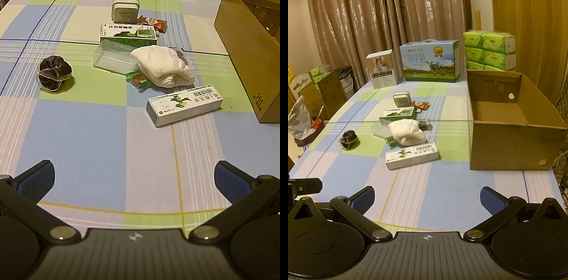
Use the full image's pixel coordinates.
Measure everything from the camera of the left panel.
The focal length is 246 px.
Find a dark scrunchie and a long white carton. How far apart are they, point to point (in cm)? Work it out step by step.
Dark scrunchie: pixel (55, 73), depth ≈ 37.6 cm
Long white carton: pixel (184, 105), depth ≈ 37.1 cm
Gap in the image plane ≈ 20.9 cm
Depth gap = 37.6 - 37.1 = 0.5 cm
Total distance = sqrt(gap in the image plane^2 + depth gap^2) = sqrt(20.9^2 + 0.5^2) = 20.9 cm
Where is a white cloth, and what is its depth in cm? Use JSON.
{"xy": [164, 66], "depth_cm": 40.0}
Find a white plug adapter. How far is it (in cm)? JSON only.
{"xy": [126, 9], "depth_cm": 52.7}
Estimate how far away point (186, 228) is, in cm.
26.6
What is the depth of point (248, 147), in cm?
36.0
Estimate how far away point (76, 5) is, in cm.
60.8
